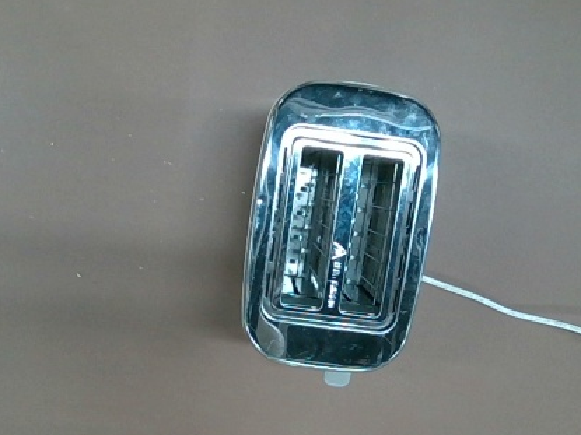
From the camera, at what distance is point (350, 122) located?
1.500 feet

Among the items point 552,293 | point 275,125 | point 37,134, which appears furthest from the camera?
point 552,293

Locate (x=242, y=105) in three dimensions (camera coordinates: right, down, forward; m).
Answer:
(-0.054, -0.127, 0.631)

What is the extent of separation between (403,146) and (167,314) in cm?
35.0

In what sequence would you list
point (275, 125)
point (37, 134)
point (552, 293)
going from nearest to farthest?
point (275, 125) < point (37, 134) < point (552, 293)

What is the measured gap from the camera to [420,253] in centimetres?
47.3

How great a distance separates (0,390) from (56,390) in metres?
0.068

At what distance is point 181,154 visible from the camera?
2.071ft

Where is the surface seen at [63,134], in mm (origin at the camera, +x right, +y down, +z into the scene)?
(-259, -94, 623)

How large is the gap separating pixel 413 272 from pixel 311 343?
10.9cm

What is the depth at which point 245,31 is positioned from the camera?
0.626 metres

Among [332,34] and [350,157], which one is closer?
[350,157]

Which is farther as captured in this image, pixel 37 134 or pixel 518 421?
pixel 518 421

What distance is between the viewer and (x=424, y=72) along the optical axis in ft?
2.095

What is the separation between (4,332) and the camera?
24.95 inches

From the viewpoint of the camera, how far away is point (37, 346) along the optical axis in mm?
637

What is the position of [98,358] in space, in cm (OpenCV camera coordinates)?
(-23.2, 17.1, 64.1)

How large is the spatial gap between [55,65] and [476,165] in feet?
1.636

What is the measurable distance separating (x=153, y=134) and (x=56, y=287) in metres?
0.214

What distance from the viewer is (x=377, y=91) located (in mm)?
463

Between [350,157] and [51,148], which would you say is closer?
[350,157]

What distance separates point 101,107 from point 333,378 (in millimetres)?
396

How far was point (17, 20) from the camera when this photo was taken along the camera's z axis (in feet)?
2.013
